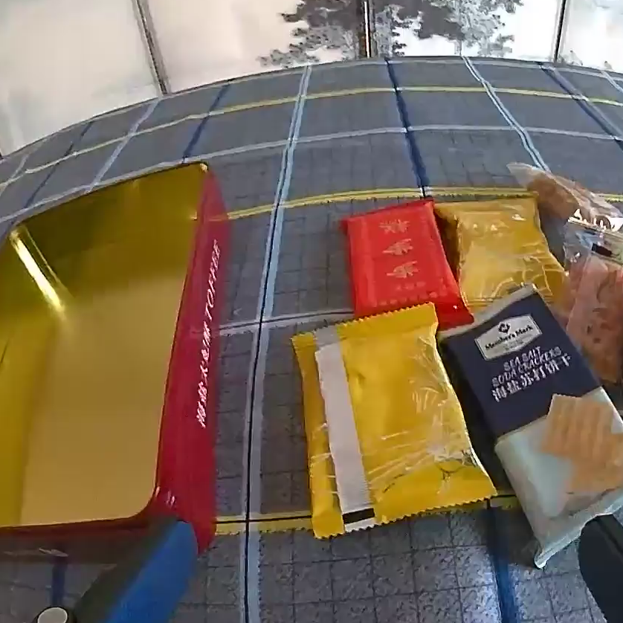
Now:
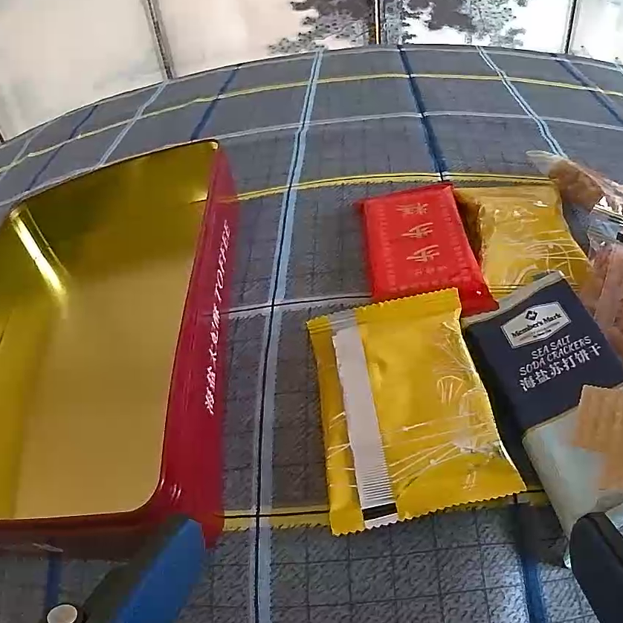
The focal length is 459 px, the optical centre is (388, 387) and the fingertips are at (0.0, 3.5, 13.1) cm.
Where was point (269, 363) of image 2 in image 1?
[257, 377]
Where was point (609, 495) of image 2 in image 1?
[577, 499]
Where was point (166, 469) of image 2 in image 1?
[161, 477]
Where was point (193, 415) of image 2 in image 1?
[186, 426]
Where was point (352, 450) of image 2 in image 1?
[332, 458]
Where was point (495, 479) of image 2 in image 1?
[468, 485]
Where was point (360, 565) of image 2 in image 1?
[342, 565]
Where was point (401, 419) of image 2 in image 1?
[379, 429]
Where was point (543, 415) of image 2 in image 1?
[513, 423]
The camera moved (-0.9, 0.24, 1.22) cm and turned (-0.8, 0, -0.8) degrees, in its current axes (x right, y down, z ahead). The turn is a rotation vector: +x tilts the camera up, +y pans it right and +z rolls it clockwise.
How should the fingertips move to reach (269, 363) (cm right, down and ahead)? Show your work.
In image 1: (257, 377)
Lens distortion: small
Without the rotation = (257, 377) rotated by (0.8, 0, 0.8) degrees = (257, 369)
Parallax in x = 257 - 269 = -12 px
Pixels from centre = 257 - 388 = -131 px
Depth = (focal length * move right - pixels from centre * move ahead) / parallax = (459 * (-0.9) - (-131) * 1.22) / (-12) = (-413.1 - (-159.82)) / (-12) = -253.28 / (-12) = 21.1 cm
Right of the camera = (x - centre x) * depth / focal length = (269 - 388) * 21.1 / 459 = -5.5 cm
Down from the camera = (y - centre y) * depth / focal length = (363 - 387) * 21.1 / 459 = -1.1 cm
Offset = (right, down, depth) - fingertips = (-5.5, -1.1, 21.1) - (0.0, 3.5, 13.1) = (-5.5, -4.6, 8.0) cm
Between the fingers? no
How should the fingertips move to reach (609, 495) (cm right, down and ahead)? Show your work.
In image 1: (577, 499)
Lens distortion: too large to triangulate
Depth by eye ~ 15.4 cm
Right of the camera ~ 8.2 cm
Down from the camera ~ 4.0 cm
Offset = (right, down, depth) - fingertips = (8.2, 4.0, 15.4) - (0.0, 3.5, 13.1) = (8.2, 0.5, 2.3) cm
Between the fingers? no
